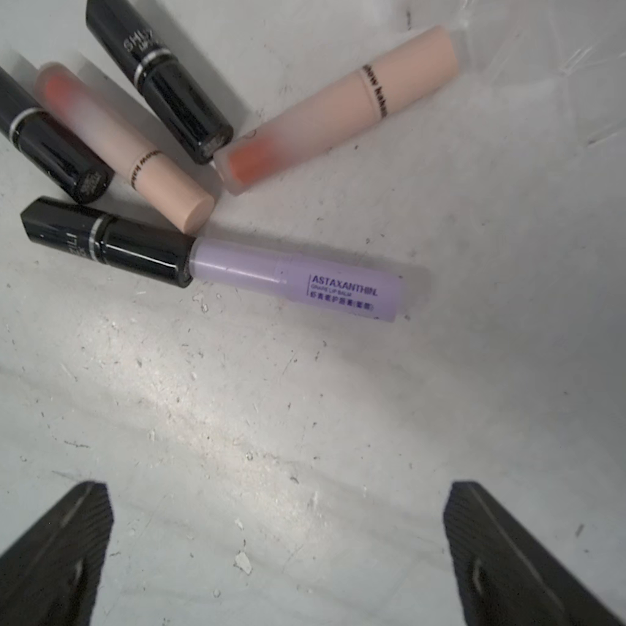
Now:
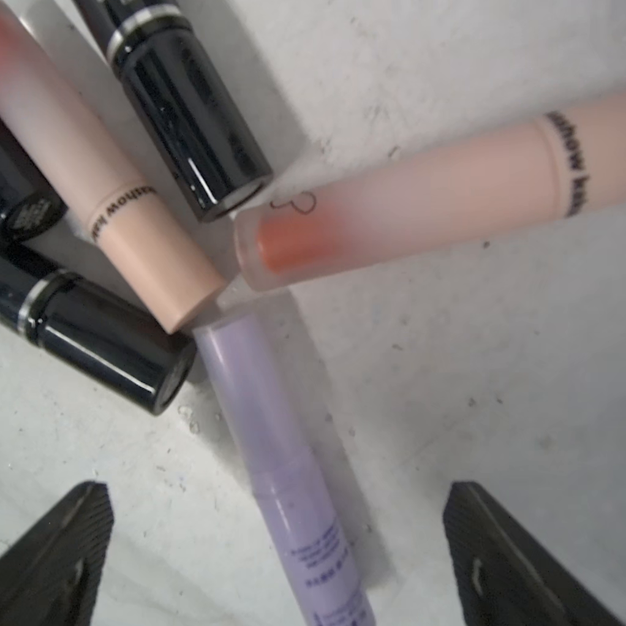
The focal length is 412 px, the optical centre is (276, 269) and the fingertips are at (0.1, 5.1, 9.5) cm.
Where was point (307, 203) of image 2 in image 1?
[252, 135]
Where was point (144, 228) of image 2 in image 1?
[162, 169]
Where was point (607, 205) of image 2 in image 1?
[400, 104]
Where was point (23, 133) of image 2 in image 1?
[84, 132]
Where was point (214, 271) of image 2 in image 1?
[205, 191]
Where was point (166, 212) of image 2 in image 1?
[173, 162]
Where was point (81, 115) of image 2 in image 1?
[118, 118]
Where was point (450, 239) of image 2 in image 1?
[328, 137]
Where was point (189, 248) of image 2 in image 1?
[189, 179]
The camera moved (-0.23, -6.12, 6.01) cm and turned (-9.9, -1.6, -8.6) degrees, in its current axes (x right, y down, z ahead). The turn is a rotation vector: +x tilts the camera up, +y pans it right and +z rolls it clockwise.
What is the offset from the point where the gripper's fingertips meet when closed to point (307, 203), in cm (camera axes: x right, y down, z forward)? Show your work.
In image 1: (252, 135)
Lens distortion: small, but non-square pixels can throw off triangulation
Estimated depth ≈ 8.7 cm
Right of the camera = (x - centre x) * depth / focal length = (307 - 276) * 8.7 / 412 = 0.7 cm
Down from the camera = (y - centre y) * depth / focal length = (203 - 269) * 8.7 / 412 = -1.4 cm
Offset = (right, down, depth) - fingertips = (0.7, -1.4, 8.7) - (0.1, 5.1, 9.5) = (0.6, -6.5, -0.8) cm
If I closed now, would that point be between the fingertips? no
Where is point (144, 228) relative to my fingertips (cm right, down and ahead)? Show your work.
In image 1: (162, 169)
Lens distortion: small
Corrected for the turn = (162, 169) rotated by (9.9, 1.6, 8.6) degrees = (190, 74)
Shift in y = 74 - 228 = -154 px
Pixels from centre = 74 - 269 = -195 px
Depth = (focal length * move down - pixels from centre * move ahead) / shift = (412 * (-6.12) - (-195) * 6.01) / (-154) = (-2521.44 - (-1171.95)) / (-154) = -1349.49 / (-154) = 8.8 cm
Right of the camera = (x - centre x) * depth / focal length = (144 - 276) * 8.8 / 412 = -2.8 cm
Down from the camera = (y - centre y) * depth / focal length = (228 - 269) * 8.8 / 412 = -0.9 cm
Offset = (right, down, depth) - fingertips = (-2.8, -0.9, 8.8) - (0.1, 5.1, 9.5) = (-2.9, -6.0, -0.7) cm
If I closed now, would that point be between the fingertips? no
